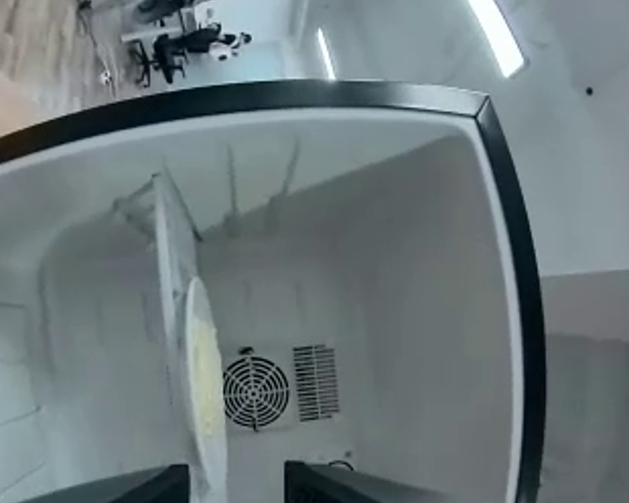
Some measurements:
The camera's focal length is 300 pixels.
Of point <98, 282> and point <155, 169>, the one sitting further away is point <98, 282>.
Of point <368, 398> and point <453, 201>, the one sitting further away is point <368, 398>.
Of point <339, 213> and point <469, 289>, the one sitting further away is point <339, 213>.
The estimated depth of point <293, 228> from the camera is 31.9 cm.
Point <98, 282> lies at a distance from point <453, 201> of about 34.2 cm.
